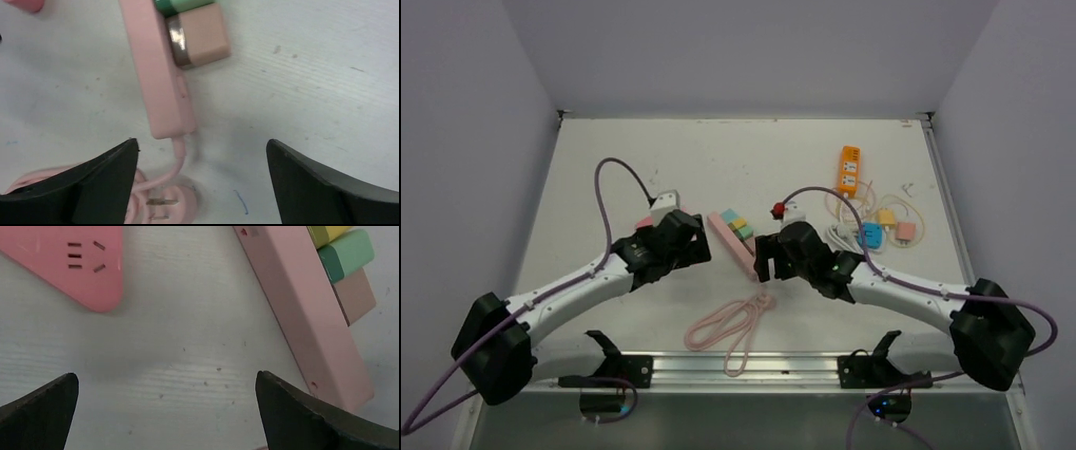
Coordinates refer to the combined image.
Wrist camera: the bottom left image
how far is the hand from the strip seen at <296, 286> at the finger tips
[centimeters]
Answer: 11.1 centimeters from the fingertips.
